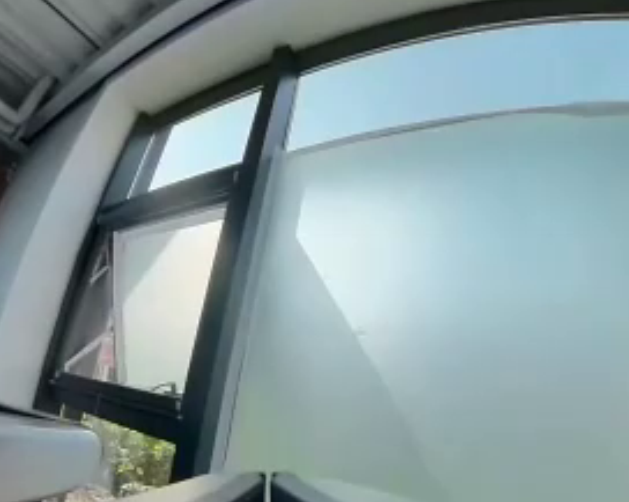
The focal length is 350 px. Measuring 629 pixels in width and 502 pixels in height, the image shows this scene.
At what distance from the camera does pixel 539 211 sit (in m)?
0.799

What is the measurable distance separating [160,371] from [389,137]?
121.7 cm

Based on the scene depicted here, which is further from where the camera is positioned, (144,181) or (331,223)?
(144,181)

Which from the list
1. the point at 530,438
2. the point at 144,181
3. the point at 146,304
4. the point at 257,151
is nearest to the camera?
the point at 530,438

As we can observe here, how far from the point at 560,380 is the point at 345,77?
4.178 feet

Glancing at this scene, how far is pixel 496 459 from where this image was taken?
584 mm

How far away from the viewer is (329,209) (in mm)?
1066

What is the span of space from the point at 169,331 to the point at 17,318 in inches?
26.39

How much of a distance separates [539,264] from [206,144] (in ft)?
4.770

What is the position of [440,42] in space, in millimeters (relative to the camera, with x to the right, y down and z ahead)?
(489, -805, 1256)

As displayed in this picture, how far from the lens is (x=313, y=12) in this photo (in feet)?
4.385

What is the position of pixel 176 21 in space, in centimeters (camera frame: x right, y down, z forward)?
(-62.6, -112.4, 148.9)

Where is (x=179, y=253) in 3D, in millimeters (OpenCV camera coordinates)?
(-555, 0, 1374)

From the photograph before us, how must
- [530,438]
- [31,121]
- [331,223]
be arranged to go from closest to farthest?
1. [530,438]
2. [331,223]
3. [31,121]

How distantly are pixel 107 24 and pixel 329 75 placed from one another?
140.6 cm

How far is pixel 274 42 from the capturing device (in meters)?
1.478

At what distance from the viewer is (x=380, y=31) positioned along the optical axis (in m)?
1.359

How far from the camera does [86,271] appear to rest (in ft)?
4.666

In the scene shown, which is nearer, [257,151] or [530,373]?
[530,373]

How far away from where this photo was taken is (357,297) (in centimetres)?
88.7

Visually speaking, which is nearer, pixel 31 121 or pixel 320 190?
pixel 320 190

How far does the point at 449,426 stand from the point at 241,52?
167.4 centimetres

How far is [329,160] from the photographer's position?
1167mm
